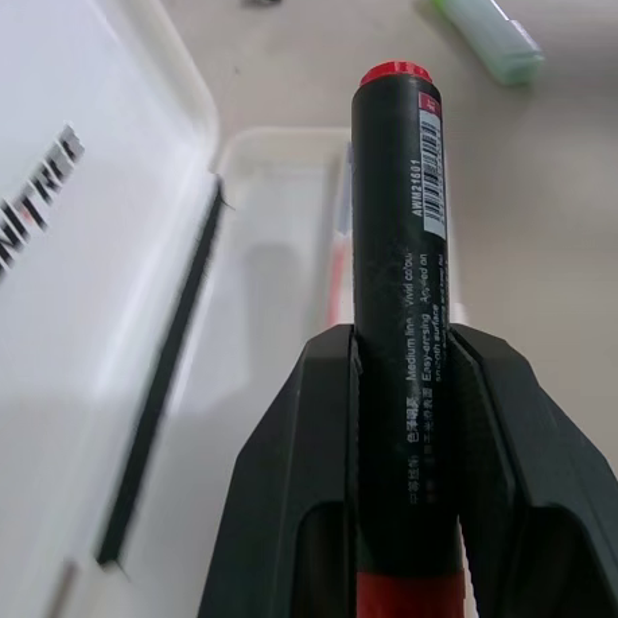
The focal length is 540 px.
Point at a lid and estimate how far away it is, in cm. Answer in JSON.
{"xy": [76, 138], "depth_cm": 13.9}
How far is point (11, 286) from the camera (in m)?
0.12
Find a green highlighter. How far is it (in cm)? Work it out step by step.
Position in the image: (504, 46)
Edge pixels: (467, 39), (503, 11)
Apparent size = √((503 - 467)² + (39 - 11)²) = 46 px
True size ≈ 2.5 cm
Distance from the camera = focal length · true size / apparent size = 540 · 2.5 / 46 = 29.3 cm
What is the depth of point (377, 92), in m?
0.11
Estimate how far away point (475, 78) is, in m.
0.27
